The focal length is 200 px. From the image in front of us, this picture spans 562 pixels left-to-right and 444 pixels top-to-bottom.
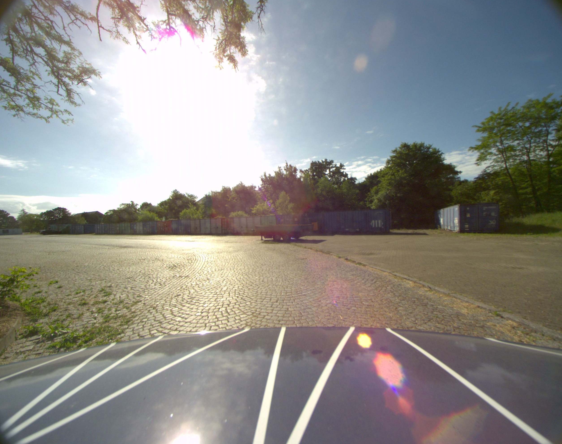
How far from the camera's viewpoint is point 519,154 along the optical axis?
2430 cm

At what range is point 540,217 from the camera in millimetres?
17694

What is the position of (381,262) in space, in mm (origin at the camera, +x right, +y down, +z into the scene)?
(3920, 1575, 7810)

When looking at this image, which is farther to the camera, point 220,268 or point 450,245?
point 450,245

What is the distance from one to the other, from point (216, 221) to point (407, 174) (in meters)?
30.1

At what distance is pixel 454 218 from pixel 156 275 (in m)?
24.6

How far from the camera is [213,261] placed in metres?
9.28

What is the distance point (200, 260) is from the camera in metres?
9.97

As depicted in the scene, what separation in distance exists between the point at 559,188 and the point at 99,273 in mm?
45711

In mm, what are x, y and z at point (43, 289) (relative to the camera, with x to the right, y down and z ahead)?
(-6573, 1874, 5714)

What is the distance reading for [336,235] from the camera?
21267 mm

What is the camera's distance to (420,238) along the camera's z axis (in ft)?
48.4

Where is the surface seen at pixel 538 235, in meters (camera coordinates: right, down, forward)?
(16.81, 0.91, 13.00)

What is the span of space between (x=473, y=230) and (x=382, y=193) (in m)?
17.4

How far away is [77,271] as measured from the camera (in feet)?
25.2

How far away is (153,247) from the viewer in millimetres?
16827

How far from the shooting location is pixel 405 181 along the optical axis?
102 feet

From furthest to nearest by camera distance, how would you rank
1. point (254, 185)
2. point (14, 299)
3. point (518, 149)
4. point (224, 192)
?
point (254, 185) → point (224, 192) → point (518, 149) → point (14, 299)

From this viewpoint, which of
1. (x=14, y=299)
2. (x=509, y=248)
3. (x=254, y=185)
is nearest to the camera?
(x=14, y=299)

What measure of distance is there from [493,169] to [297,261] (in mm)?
36218

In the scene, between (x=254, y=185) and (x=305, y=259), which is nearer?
(x=305, y=259)

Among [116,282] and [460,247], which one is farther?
[460,247]

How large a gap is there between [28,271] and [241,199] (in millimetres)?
45055
